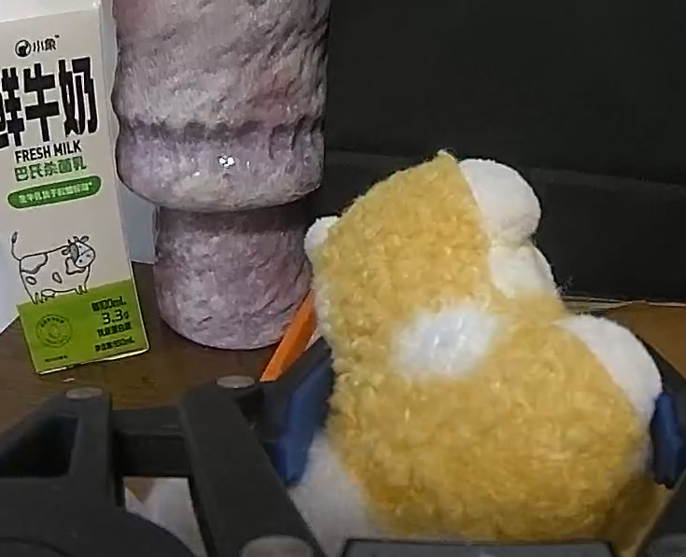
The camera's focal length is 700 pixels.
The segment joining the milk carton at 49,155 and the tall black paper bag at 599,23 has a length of 27.8 cm.
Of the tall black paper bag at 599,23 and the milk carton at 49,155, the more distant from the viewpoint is the milk carton.
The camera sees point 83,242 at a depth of 36.2 cm.
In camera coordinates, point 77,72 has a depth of 32.3 cm.
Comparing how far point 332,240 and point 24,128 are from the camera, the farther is point 24,128.
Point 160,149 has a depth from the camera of 34.7 cm.
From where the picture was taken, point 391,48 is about 31.2 cm away.
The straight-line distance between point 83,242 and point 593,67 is 27.6 cm.
